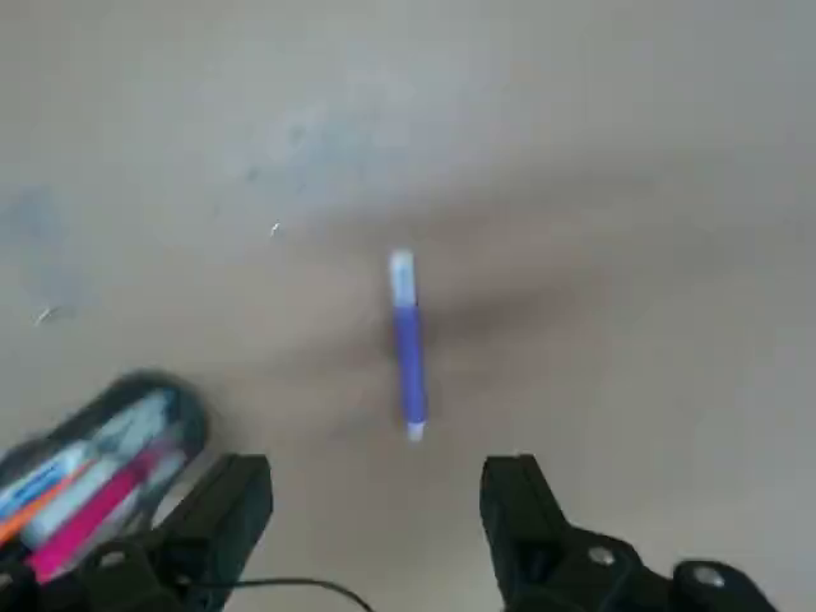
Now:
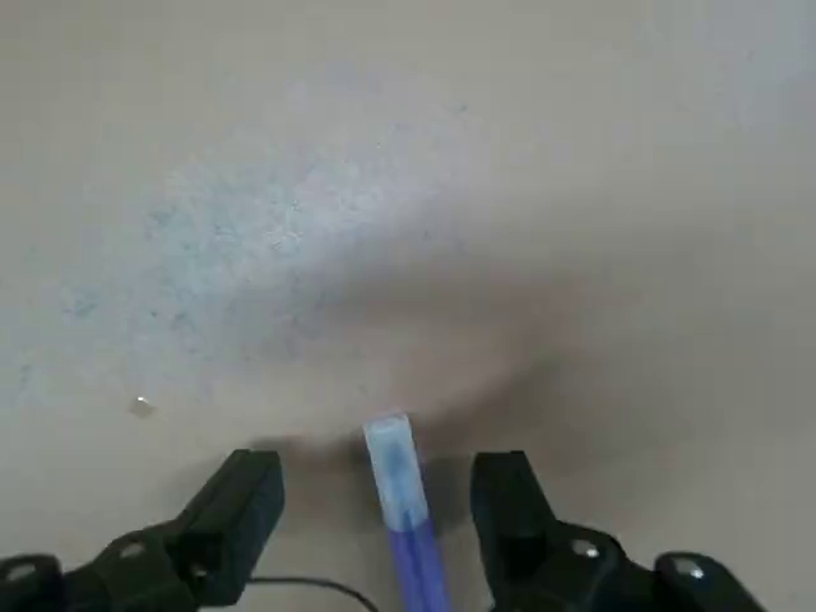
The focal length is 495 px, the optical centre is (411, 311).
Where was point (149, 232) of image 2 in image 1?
[293, 144]
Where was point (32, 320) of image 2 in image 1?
[227, 183]
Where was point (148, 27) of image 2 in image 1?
[305, 33]
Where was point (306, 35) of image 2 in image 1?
[387, 49]
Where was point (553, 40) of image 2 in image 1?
[516, 69]
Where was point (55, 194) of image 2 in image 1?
[246, 117]
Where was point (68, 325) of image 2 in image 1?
[245, 188]
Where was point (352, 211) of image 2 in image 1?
[399, 147]
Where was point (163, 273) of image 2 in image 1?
[298, 167]
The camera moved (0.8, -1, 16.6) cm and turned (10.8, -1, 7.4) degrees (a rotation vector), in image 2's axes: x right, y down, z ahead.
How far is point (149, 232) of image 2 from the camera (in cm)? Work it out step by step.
Match in image 1: (293, 144)
Lens distortion: small
With the camera's turn undone = (293, 144) rotated by (-10.8, 1, -7.4) degrees = (293, 258)
Shift in x = 293 - 149 = 144 px
Pixels from centre = 293 - 411 = -118 px
Depth = (focal length · move right - pixels from centre · move ahead) / shift = (495 · 0.8 - (-118) · 16.6) / 144 = (396 - (-1958.8)) / 144 = 2354.8 / 144 = 16.4 cm
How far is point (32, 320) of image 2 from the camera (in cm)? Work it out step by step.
Match in image 1: (227, 183)
Lens distortion: small
With the camera's turn undone = (227, 183) rotated by (-10.8, 1, -7.4) degrees = (233, 302)
Shift in x = 233 - 32 = 201 px
Pixels from centre = 233 - 411 = -178 px
Depth = (focal length · move right - pixels from centre · move ahead) / shift = (495 · 0.8 - (-178) · 16.6) / 201 = (396 - (-2954.8)) / 201 = 3350.8 / 201 = 16.7 cm
